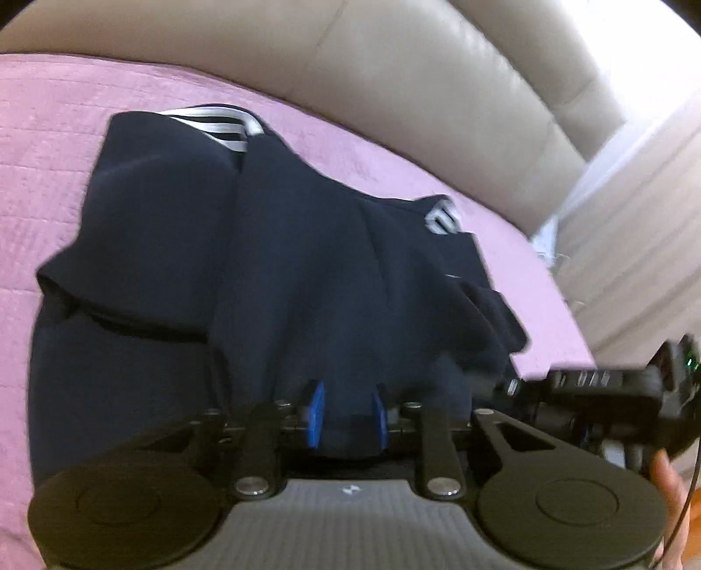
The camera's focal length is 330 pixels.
Operator: How far back from the lens is the beige headboard at 394,57?
Robot: 0.436 m
Operator: Which object has the greater depth, the spot at pixel 448,47 or the spot at pixel 455,89?
Robot: The spot at pixel 455,89
Operator: What depth would a depth sensor at the camera report for the spot at pixel 377,122?
Robot: 0.541 m
